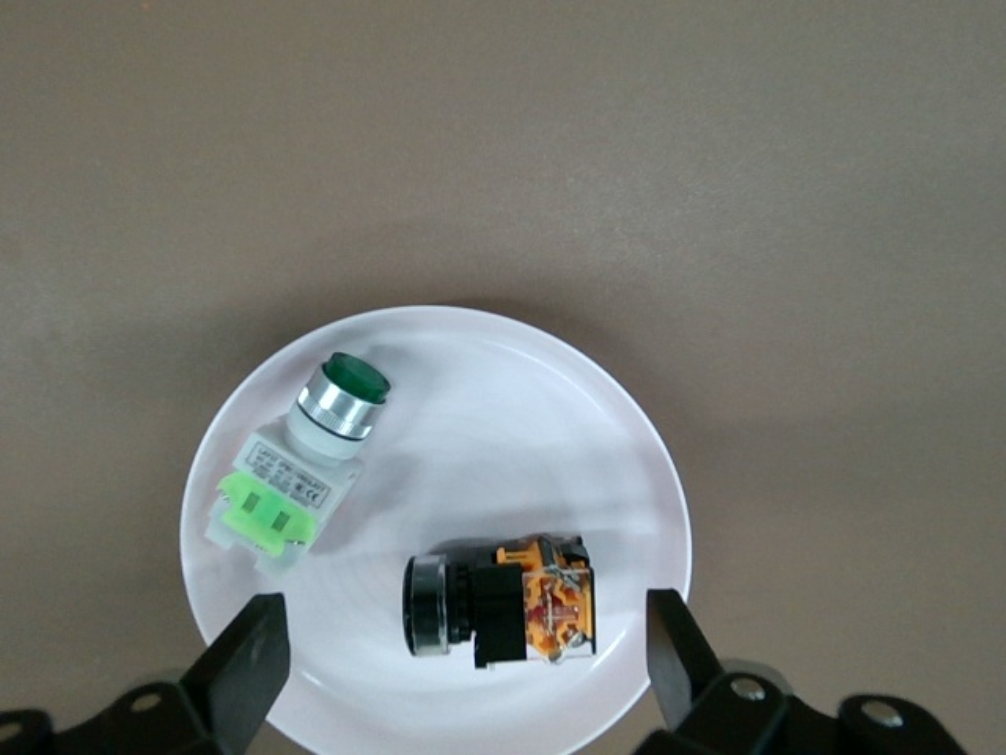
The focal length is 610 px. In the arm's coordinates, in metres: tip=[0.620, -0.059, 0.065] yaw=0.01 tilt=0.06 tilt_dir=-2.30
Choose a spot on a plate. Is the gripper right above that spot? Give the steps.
Plate: pixel (505, 439)
Going straight down, the gripper lands at: (483, 506)
Gap right in the picture: about 0.009 m
Gap up in the picture: about 0.027 m
Picture right, in the arm's axes = (cos(yaw), sin(yaw)) = (cos(0.01), sin(0.01)) = (1.000, 0.010)
Picture up, in the arm's axes = (-sin(yaw), cos(yaw)) = (-0.010, 1.000)
Move = gap right * picture right + gap up * picture up = 0.009 * (1.000, 0.010) + 0.027 * (-0.010, 1.000) = (0.009, 0.027) m
Goal = tip + move = (0.620, -0.059) + (0.009, 0.027) = (0.629, -0.032) m
Length of the move = sqrt(0.009^2 + 0.027^2) = 0.028 m
Lined up (within 0.02 m)? 0.028 >= 0.02, so no
